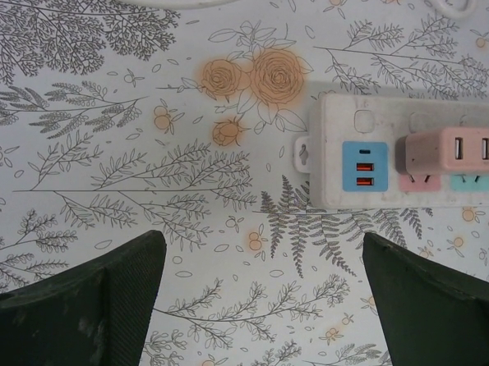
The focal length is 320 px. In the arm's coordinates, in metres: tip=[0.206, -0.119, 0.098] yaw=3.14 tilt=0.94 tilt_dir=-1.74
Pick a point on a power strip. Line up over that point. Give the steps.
Power strip: at (351, 127)
Where the gripper would land: (236, 229)
Gap right in the image ≈ 0.073 m
Gap up in the image ≈ 0.069 m
Image right, in the arm's axes = (cos(yaw), sin(yaw)) = (cos(3.14), sin(3.14)) = (-1.000, 0.002)
Image up, in the arm's axes = (-sin(yaw), cos(yaw)) = (-0.002, -1.000)
Move = gap right × image right + gap up × image up = 0.073 × (-1.000, 0.002) + 0.069 × (-0.002, -1.000) = (-0.073, -0.069) m
Goal = tip + move = (0.206, -0.119) + (-0.073, -0.069) = (0.133, -0.188) m
Distance to move = √((-0.073)² + (-0.069)²) = 0.100 m
Lined up to begin with (within 0.02 m)? 0.100 ≥ 0.02, so no
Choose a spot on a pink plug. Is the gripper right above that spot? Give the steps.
Pink plug: at (449, 149)
Where the gripper would land: (236, 229)
Gap right in the image ≈ 0.109 m
Gap up in the image ≈ 0.047 m
Image right, in the arm's axes = (cos(yaw), sin(yaw)) = (cos(3.14), sin(3.14)) = (-1.000, 0.002)
Image up, in the arm's axes = (-sin(yaw), cos(yaw)) = (-0.002, -1.000)
Move = gap right × image right + gap up × image up = 0.109 × (-1.000, 0.002) + 0.047 × (-0.002, -1.000) = (-0.109, -0.047) m
Goal = tip + move = (0.206, -0.119) + (-0.109, -0.047) = (0.097, -0.166) m
Distance to move = √((-0.109)² + (-0.047)²) = 0.119 m
Lined up (within 0.02 m)? 0.119 ≥ 0.02, so no
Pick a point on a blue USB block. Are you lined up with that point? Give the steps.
Blue USB block: at (364, 159)
Where the gripper would land: (236, 229)
Gap right in the image ≈ 0.083 m
Gap up in the image ≈ 0.048 m
Image right, in the arm's axes = (cos(yaw), sin(yaw)) = (cos(3.14), sin(3.14)) = (-1.000, 0.002)
Image up, in the arm's axes = (-sin(yaw), cos(yaw)) = (-0.002, -1.000)
Move = gap right × image right + gap up × image up = 0.083 × (-1.000, 0.002) + 0.048 × (-0.002, -1.000) = (-0.083, -0.048) m
Goal = tip + move = (0.206, -0.119) + (-0.083, -0.048) = (0.123, -0.167) m
Distance to move = √((-0.083)² + (-0.048)²) = 0.096 m
Lined up (within 0.02 m)? 0.096 ≥ 0.02, so no
